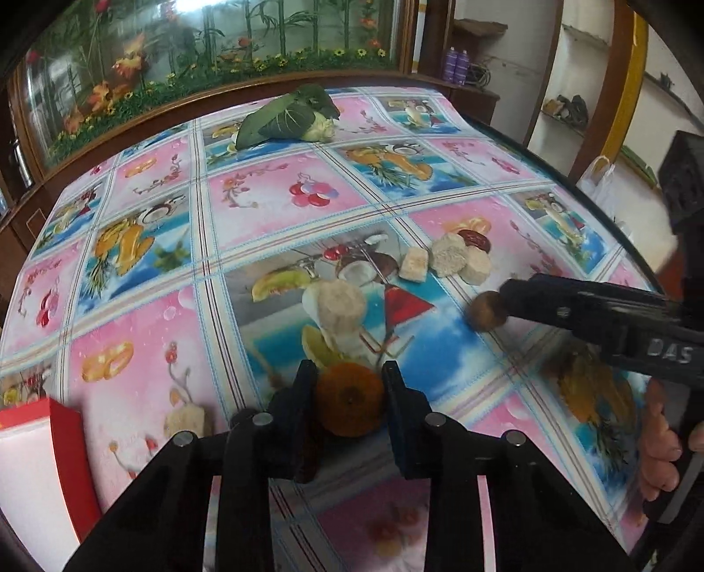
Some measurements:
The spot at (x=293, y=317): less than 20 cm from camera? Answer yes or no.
yes
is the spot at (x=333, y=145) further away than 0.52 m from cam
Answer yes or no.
no
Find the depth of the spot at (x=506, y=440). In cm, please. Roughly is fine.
6 cm
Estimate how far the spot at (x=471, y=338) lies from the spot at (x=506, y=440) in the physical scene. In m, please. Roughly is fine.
0.09 m
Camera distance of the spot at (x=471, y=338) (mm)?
147 mm
